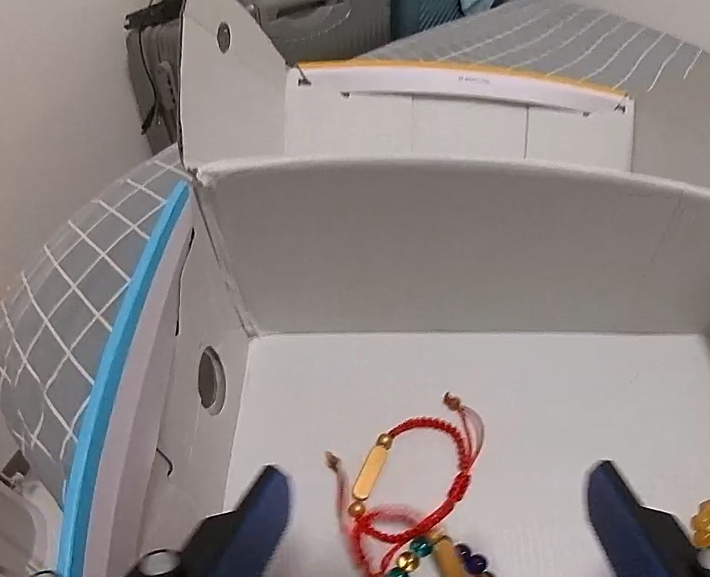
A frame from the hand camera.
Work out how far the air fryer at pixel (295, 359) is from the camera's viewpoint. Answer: I can't find the air fryer in this picture.
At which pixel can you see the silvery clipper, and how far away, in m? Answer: I can't see the silvery clipper here.
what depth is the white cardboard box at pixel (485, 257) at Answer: Around 0.226 m.
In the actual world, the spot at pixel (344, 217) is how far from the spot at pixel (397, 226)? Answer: Approximately 0.026 m.
